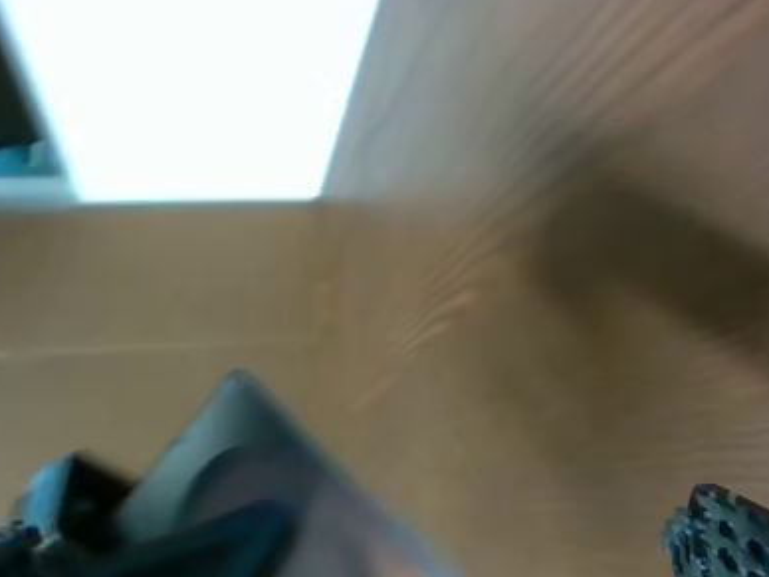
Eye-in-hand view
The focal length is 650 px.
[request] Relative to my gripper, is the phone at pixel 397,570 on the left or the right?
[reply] My answer: right.
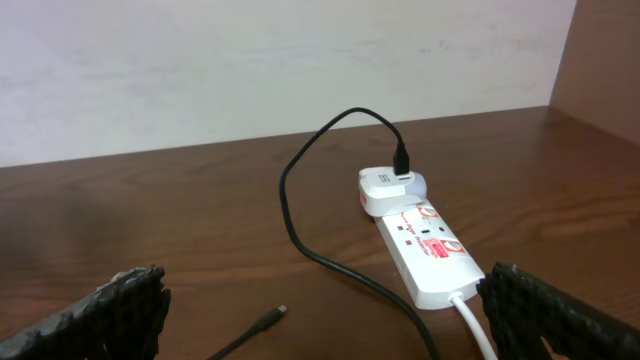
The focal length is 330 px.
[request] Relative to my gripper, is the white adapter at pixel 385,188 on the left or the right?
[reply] My answer: right.
